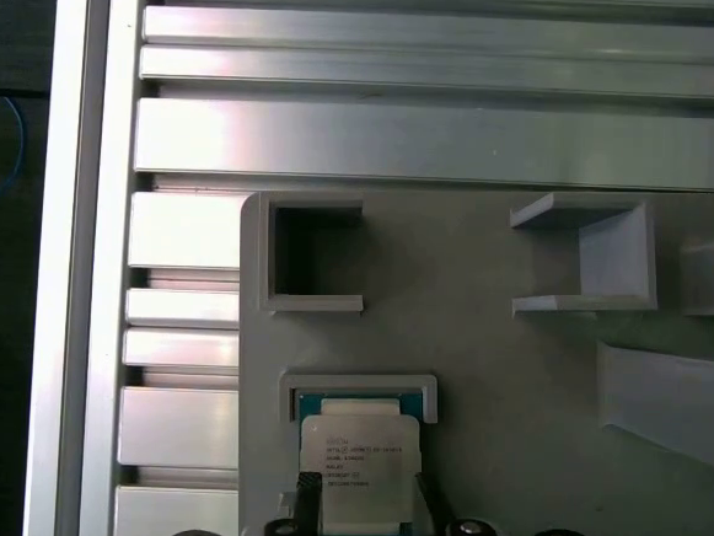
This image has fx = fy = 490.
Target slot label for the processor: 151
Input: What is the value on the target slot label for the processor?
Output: The target slot label for the processor is 151.
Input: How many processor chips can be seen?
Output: There is one processor chip.
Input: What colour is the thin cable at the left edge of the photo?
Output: Blue
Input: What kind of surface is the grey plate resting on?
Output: A slotted silver metal surface
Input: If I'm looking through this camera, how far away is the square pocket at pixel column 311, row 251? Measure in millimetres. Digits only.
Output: 192
